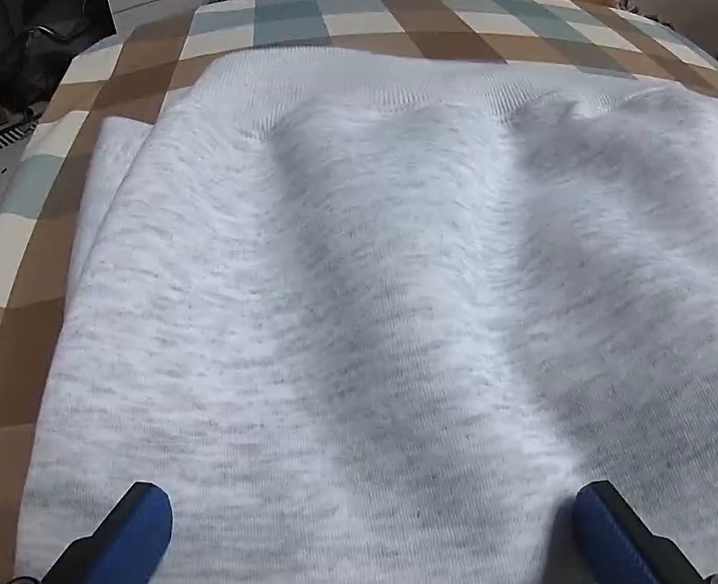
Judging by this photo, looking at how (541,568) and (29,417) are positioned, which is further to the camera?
(29,417)

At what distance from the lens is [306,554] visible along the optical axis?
9.2 centimetres

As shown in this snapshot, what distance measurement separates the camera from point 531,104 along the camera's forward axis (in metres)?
0.178

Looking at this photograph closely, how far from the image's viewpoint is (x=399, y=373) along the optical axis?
11.1cm

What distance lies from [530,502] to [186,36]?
0.441m

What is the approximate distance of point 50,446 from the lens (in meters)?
0.095

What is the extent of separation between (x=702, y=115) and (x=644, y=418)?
5.45 inches

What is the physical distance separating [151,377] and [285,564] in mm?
56

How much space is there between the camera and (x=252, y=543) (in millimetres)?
93

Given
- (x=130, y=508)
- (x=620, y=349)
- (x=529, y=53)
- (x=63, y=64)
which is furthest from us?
(x=63, y=64)

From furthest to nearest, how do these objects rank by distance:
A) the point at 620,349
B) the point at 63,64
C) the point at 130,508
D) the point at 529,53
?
the point at 63,64, the point at 529,53, the point at 620,349, the point at 130,508

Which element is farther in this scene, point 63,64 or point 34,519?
point 63,64

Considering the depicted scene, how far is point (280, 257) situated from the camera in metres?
0.139

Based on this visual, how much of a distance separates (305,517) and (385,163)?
4.16 inches

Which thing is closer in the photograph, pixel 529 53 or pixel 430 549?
pixel 430 549

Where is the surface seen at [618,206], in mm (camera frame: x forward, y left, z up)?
(143, -87, 31)

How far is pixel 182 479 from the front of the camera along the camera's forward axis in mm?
101

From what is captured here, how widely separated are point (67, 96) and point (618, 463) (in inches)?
16.05

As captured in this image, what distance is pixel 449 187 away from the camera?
0.472 ft

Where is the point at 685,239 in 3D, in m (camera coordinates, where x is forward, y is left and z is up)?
(0.131, -0.107, 0.021)

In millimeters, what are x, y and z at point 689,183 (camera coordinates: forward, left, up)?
(139, -117, 43)

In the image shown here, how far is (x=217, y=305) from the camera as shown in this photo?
0.128 meters

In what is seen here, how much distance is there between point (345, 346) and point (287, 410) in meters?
0.021
